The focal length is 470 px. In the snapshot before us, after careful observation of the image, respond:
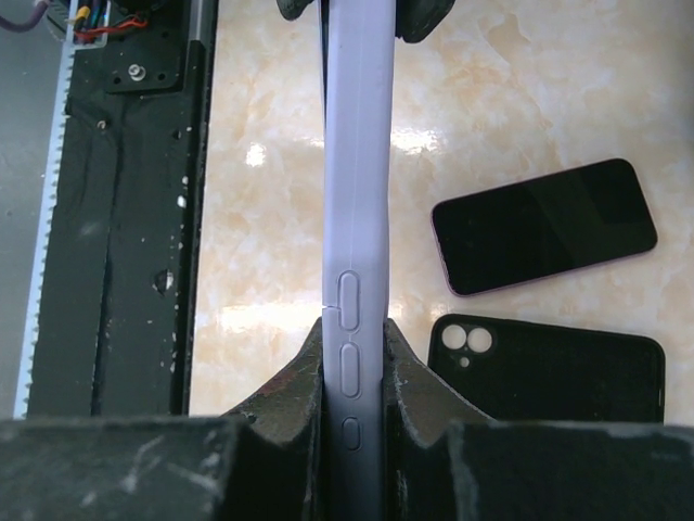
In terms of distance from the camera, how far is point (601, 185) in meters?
0.32

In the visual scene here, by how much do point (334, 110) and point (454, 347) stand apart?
0.872ft

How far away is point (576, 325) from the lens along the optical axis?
311mm

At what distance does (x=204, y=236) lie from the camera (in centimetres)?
37.7

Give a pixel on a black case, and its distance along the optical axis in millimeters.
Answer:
(555, 375), 304 millimeters

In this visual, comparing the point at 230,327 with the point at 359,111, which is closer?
the point at 359,111

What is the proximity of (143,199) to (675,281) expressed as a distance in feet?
1.32

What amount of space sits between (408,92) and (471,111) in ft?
0.17

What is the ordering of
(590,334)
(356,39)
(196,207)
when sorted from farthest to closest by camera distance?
(196,207)
(590,334)
(356,39)

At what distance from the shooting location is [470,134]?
351 mm

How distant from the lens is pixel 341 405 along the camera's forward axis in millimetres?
92

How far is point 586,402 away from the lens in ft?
0.97

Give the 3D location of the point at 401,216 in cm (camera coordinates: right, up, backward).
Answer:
(4.1, 3.3, -34.9)

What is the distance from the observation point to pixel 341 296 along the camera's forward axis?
0.09 m

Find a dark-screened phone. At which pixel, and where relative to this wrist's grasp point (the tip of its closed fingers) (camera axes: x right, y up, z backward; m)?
[544, 226], offset (0.134, 0.045, -0.172)

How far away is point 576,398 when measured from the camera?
0.30 m

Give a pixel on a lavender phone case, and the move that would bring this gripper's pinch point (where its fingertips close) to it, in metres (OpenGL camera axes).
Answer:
(358, 206), offset (-0.003, 0.031, 0.063)

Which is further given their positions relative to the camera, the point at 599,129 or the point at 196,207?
the point at 196,207

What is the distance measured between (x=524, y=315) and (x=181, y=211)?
27.4cm

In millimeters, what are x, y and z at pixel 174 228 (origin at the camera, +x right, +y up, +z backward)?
(-137, 25, -381)
